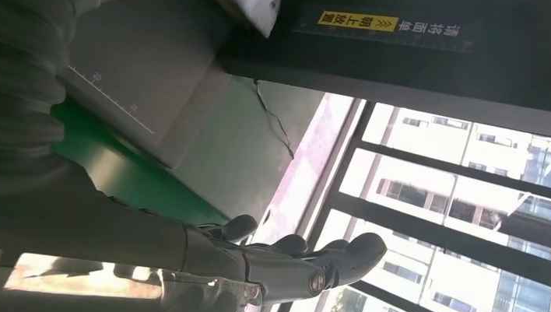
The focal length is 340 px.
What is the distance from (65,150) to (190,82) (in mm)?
161

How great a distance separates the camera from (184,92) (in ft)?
1.318

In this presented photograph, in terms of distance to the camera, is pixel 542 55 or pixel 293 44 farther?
pixel 293 44

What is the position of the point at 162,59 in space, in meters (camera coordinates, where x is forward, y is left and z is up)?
(0.363, 0.120, 0.103)

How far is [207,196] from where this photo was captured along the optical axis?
54.8 centimetres

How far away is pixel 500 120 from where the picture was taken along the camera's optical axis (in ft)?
0.932

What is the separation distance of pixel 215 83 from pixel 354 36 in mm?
185

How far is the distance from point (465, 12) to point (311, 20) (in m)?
0.162

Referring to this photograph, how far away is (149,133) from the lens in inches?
14.73

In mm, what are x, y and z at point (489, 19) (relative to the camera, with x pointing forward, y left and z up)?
(305, -203, 129)

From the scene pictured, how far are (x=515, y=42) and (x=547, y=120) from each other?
78 mm

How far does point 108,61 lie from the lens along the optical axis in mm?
316

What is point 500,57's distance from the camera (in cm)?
28.6

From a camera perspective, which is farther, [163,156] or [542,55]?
[163,156]

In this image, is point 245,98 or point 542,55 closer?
point 542,55

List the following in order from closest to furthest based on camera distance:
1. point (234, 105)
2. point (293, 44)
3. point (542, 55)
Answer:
point (542, 55) < point (293, 44) < point (234, 105)

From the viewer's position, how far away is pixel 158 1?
0.344 meters

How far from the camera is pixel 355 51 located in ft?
1.142

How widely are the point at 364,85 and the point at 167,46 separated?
213 mm

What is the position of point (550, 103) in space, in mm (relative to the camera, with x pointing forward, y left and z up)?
(254, -220, 42)

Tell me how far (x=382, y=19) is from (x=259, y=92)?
10.65 inches

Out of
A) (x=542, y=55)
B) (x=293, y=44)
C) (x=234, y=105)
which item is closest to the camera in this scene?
(x=542, y=55)

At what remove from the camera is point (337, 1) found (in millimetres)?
389
